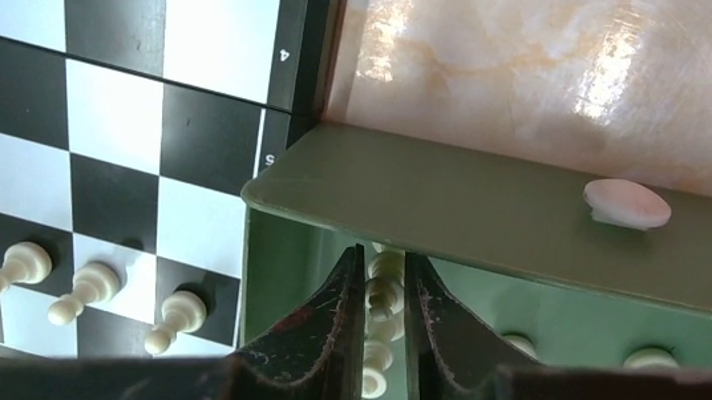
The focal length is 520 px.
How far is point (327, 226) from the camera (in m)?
0.110
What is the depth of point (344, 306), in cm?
9.8
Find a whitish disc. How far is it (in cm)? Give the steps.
Location: (627, 203)
Opposite edges: (584, 194), (671, 213)
Span in the image = sqrt((671 - 584)^2 + (213 - 194)^2) = 89 px
Physical span ≈ 2.1 cm
Depth = focal length * physical span / span in the image = 520 * 2.1 / 89 = 12.3 cm
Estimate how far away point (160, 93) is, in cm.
16.0
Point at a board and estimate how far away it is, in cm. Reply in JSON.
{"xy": [122, 23], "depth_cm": 15.3}
